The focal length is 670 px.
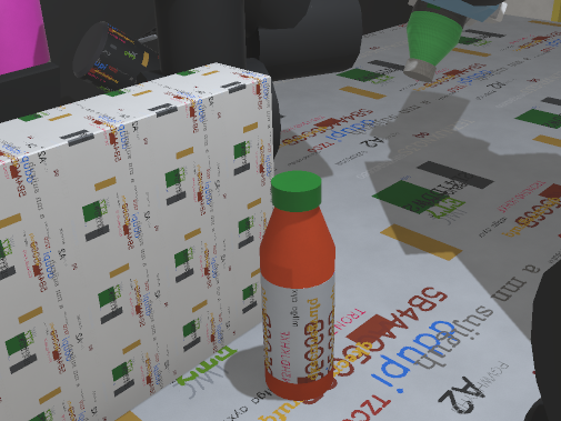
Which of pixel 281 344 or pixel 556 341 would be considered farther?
pixel 281 344

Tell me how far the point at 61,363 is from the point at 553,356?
269mm

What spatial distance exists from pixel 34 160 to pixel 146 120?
0.07m

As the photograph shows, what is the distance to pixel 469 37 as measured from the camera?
133.1 centimetres

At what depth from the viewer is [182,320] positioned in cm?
45.3

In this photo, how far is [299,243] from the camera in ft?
1.29

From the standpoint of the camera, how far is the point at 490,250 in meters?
0.61

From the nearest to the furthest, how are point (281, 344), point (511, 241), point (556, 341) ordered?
point (556, 341), point (281, 344), point (511, 241)

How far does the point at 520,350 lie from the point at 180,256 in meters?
0.25

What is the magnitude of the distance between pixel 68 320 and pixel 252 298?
0.16 m

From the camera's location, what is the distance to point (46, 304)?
1.207 ft

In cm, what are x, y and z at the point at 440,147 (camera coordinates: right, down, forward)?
(19.8, -7.9, 82.7)

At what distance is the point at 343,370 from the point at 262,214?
0.12 metres

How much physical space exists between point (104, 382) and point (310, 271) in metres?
0.14

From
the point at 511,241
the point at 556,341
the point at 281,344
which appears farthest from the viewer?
the point at 511,241

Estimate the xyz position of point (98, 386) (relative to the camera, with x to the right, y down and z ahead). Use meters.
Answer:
(-0.111, 0.107, 0.414)

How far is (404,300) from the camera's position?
54.1cm

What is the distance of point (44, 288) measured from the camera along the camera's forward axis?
364 mm

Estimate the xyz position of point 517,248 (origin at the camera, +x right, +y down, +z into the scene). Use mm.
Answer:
(217, 35, 609)

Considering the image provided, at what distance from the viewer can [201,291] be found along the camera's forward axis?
0.46 meters

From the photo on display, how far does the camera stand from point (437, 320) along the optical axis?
51.7 centimetres

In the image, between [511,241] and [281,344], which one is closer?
[281,344]
